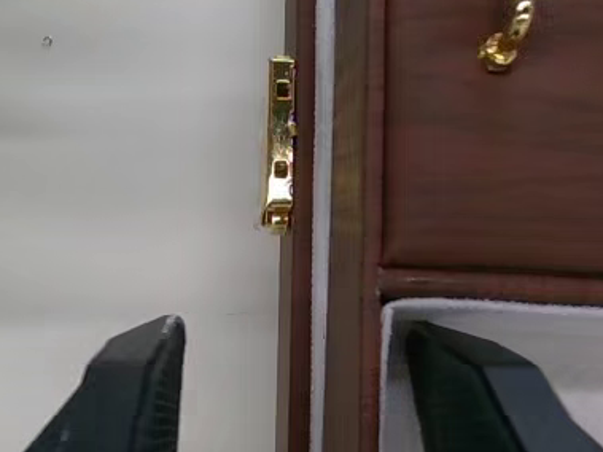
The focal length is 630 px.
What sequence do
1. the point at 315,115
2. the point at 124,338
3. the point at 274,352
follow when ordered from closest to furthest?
the point at 124,338 < the point at 315,115 < the point at 274,352

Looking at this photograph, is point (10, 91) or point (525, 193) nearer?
point (525, 193)

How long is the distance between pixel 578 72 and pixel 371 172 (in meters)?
0.033

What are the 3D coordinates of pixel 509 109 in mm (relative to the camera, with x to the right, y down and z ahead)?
(29, -16, 91)

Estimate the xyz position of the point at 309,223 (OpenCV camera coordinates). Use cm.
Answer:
(0.1, 0.0, 10.8)

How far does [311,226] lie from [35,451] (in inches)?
2.34

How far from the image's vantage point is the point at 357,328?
81 millimetres

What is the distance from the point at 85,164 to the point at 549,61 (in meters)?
0.129

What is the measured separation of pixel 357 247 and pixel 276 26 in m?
0.125

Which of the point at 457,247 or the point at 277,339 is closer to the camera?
the point at 457,247

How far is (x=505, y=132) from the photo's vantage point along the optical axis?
3.54 inches

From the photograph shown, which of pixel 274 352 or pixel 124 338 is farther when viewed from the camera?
pixel 274 352

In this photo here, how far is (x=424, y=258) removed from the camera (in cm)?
8.7

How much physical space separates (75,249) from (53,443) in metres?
0.115

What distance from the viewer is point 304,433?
0.107 meters

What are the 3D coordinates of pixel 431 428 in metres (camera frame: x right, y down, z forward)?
(0.018, 0.028, 0.084)

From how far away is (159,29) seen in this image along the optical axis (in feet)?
0.623

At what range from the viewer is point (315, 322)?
99mm

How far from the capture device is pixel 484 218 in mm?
87

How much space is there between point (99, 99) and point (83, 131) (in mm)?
11

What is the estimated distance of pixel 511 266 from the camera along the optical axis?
8.7 cm

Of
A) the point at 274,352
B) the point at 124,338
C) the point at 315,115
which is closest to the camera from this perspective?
the point at 124,338

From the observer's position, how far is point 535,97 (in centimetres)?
9.1
